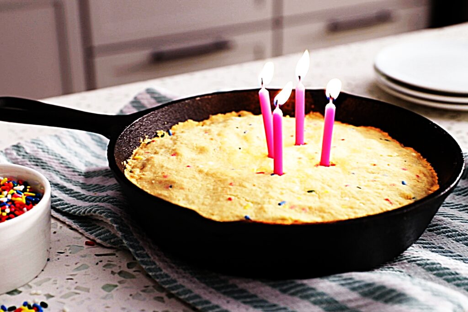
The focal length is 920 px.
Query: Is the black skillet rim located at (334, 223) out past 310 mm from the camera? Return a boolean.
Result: True
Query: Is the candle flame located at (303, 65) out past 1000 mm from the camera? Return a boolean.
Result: False
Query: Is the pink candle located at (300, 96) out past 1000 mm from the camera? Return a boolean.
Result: False
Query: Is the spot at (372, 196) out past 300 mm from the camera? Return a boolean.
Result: True
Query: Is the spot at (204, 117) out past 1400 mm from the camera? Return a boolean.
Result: False
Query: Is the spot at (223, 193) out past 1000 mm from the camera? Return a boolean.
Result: False
